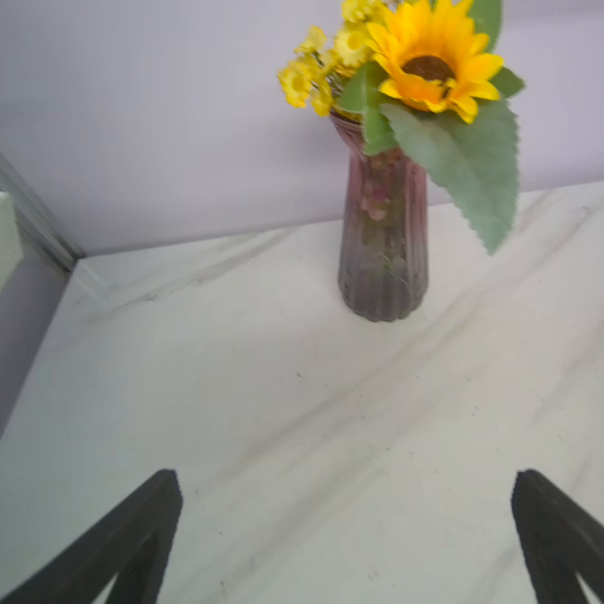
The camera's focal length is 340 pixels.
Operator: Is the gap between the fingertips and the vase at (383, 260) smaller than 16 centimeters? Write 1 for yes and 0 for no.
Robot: 0
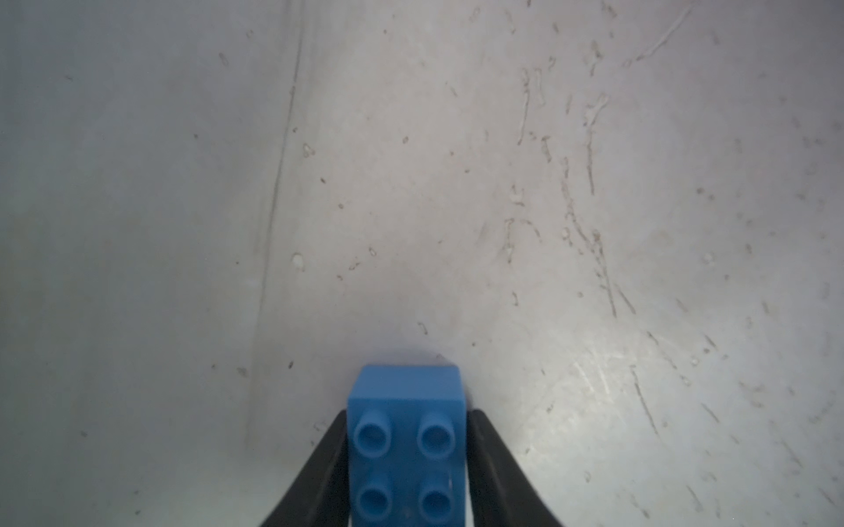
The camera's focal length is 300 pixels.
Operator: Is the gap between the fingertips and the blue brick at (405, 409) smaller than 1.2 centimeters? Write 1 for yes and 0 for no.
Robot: 0
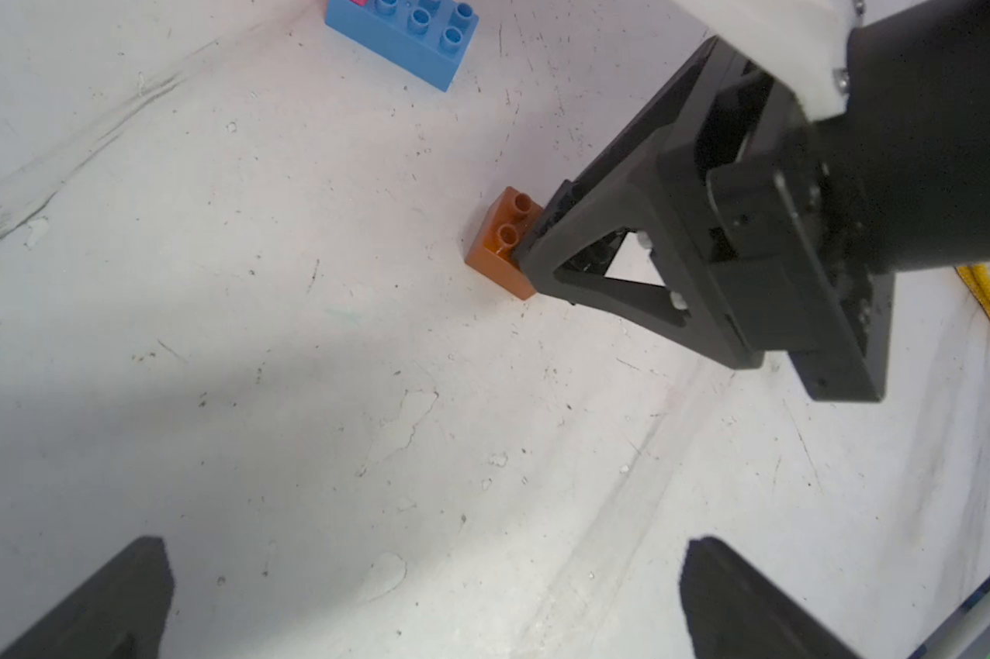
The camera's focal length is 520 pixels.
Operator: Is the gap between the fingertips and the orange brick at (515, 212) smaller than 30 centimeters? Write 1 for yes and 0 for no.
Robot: 1
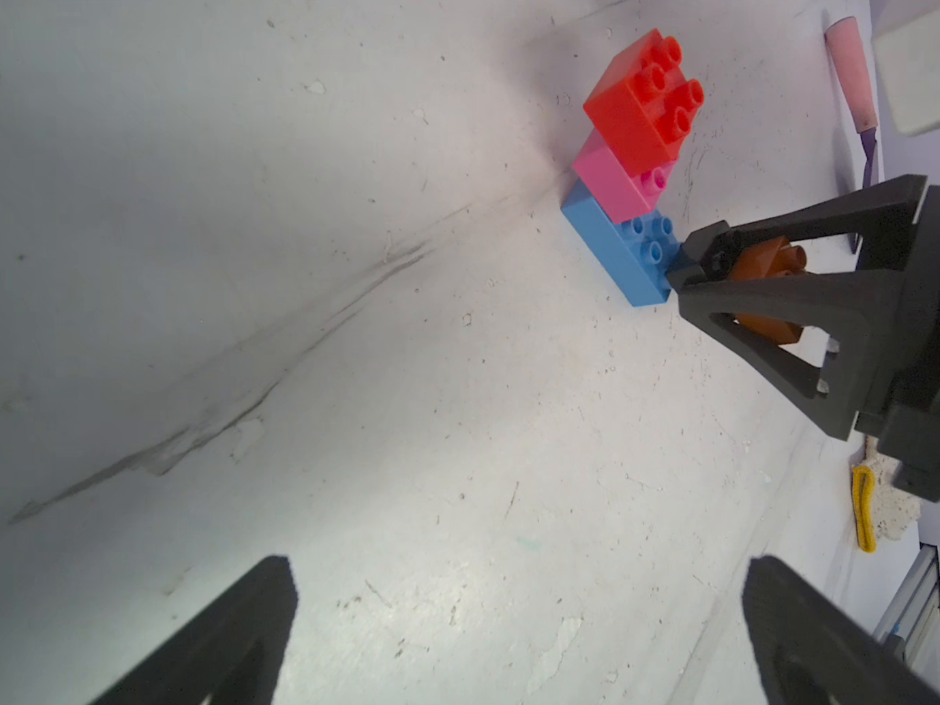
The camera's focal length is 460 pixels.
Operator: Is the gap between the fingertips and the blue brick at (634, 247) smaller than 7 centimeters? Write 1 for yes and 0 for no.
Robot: 0
